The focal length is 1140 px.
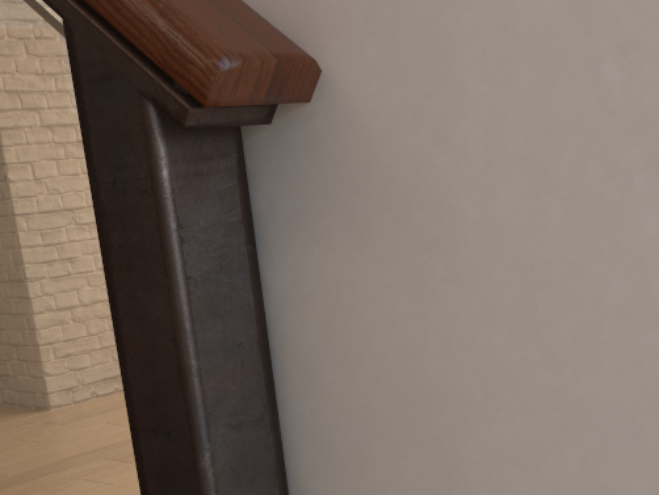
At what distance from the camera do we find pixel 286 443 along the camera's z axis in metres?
0.96

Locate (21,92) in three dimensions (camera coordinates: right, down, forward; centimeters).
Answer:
(-26, -13, 105)

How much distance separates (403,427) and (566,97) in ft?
0.92

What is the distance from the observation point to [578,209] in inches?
29.5

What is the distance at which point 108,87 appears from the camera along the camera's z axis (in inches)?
35.6

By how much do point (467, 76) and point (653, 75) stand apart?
0.14 m

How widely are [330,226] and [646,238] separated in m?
0.27

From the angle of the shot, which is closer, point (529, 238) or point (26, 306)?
point (529, 238)

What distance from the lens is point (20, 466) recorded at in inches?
45.1

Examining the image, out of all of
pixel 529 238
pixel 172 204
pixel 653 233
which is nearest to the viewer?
pixel 653 233

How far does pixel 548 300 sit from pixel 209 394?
0.29m

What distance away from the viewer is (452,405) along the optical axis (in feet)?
2.75

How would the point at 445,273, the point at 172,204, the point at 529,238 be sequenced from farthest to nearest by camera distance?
the point at 172,204 > the point at 445,273 > the point at 529,238

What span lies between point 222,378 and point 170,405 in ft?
0.15

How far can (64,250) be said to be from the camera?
1.04 meters

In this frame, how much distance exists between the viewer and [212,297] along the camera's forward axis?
909 mm

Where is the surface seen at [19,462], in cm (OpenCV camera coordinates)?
(-31, 22, 115)

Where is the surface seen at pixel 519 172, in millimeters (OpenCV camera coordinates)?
(127, -49, 777)

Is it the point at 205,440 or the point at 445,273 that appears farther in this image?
the point at 205,440

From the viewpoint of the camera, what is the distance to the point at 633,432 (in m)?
0.74

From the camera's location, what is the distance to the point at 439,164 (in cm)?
82

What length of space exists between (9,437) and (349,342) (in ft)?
1.43

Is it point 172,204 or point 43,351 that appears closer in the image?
point 172,204
